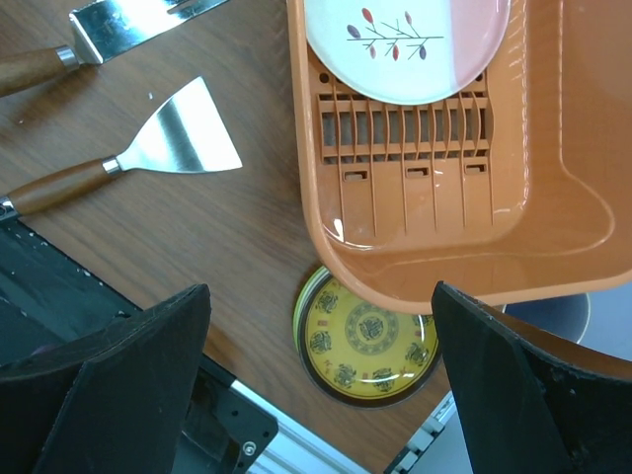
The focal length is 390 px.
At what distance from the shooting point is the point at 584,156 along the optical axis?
35.0cm

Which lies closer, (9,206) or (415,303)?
(415,303)

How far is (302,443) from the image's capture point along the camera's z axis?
16.36 inches

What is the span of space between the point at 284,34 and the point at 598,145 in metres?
0.30

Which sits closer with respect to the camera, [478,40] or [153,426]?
[153,426]

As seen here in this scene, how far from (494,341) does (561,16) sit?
389 millimetres

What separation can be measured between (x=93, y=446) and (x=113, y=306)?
0.33m

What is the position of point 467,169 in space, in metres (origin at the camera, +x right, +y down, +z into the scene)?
(0.146, -0.075, 0.395)

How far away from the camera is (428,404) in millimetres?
440

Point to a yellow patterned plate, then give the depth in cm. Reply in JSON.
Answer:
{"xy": [367, 338], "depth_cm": 39.2}

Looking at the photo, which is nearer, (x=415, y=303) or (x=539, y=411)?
(x=539, y=411)

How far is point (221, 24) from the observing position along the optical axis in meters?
0.35

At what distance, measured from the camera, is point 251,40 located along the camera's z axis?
361 mm

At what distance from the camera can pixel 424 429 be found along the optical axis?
46.6 cm

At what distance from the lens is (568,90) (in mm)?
355

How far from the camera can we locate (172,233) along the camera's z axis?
368 mm

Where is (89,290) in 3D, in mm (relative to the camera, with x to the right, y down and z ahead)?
(-218, 44, 358)

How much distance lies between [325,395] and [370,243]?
0.15 metres
